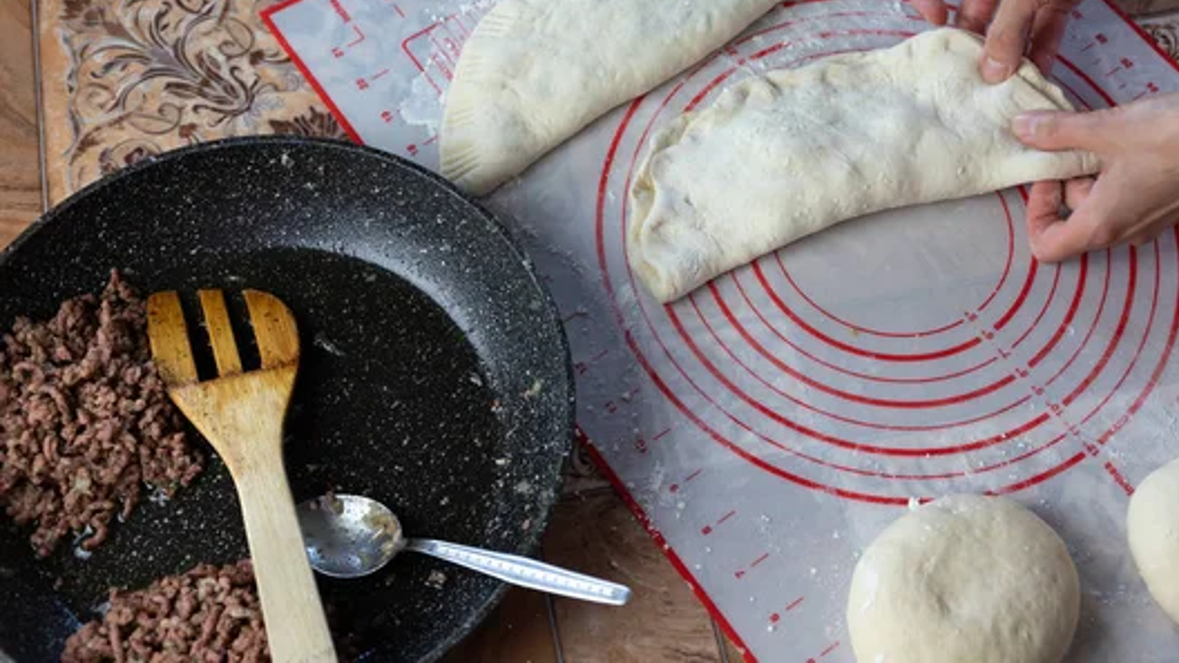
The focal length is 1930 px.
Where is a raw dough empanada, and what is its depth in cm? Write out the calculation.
Location: (829, 155)
Endpoints: (633, 217), (1057, 88)
Span in pixels = √((1057 - 633)² + (217 - 88)²) = 443 px
True span ≈ 22.5 cm
Depth = focal length × true span / span in pixels = 1930 × 22.5 / 443 = 98.0 cm
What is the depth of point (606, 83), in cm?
100.0
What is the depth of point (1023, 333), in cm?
96.5
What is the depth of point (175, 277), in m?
0.93
